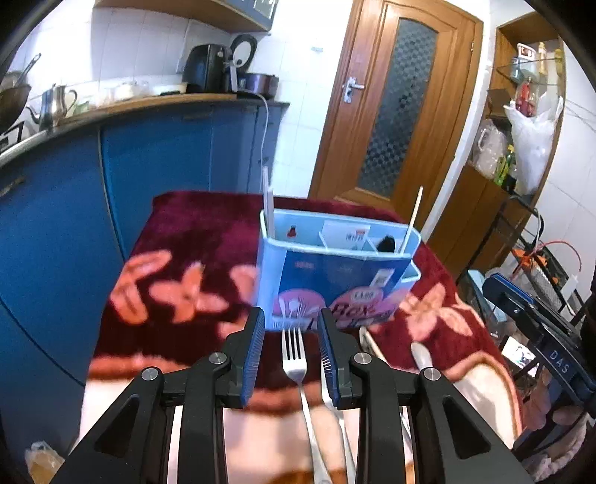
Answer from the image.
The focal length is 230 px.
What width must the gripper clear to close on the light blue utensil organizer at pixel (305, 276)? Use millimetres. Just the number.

112

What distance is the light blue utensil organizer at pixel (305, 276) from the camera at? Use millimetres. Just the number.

196

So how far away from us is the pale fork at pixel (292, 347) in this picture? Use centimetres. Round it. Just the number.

23

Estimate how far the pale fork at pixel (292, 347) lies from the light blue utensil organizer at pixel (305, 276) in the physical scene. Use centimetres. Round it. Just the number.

9

